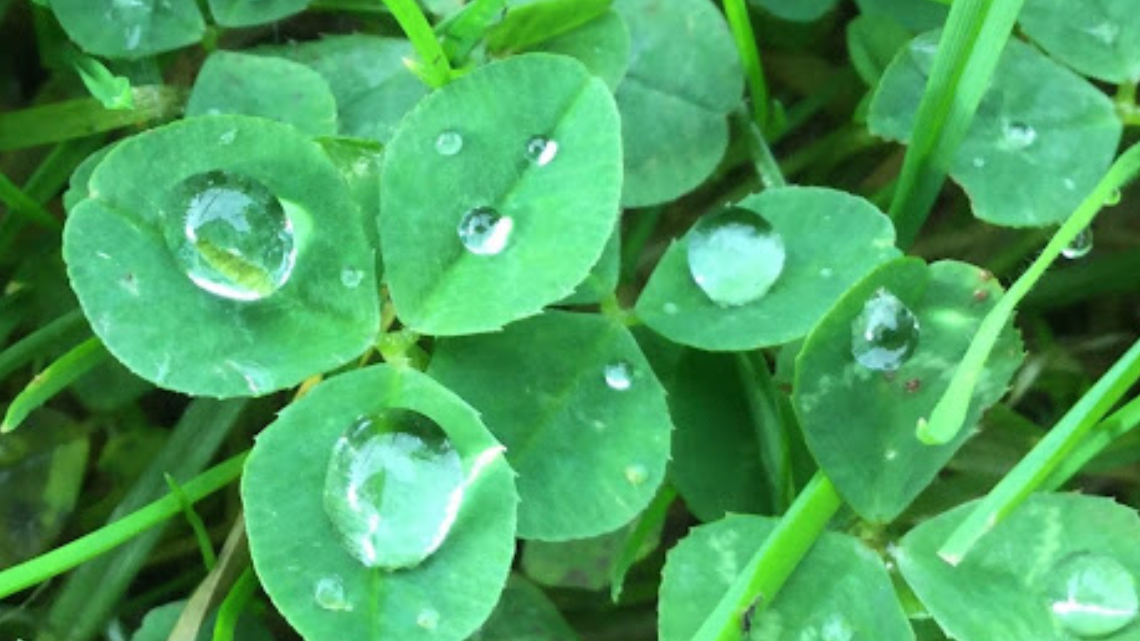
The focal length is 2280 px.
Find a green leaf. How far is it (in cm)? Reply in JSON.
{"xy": [252, 274], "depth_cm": 10.7}
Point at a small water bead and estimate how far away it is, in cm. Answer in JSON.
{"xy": [393, 488], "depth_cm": 10.5}
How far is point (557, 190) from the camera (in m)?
0.11
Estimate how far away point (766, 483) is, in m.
0.12
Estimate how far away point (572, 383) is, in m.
0.11
